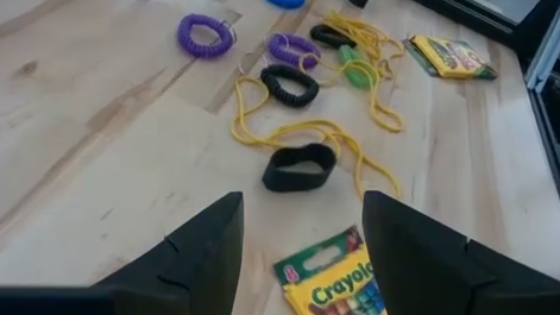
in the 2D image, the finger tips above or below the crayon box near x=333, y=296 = above
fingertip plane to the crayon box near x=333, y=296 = 7.3 centimetres
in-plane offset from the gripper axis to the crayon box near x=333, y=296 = 2.3 centimetres right, then 9.9 centimetres down
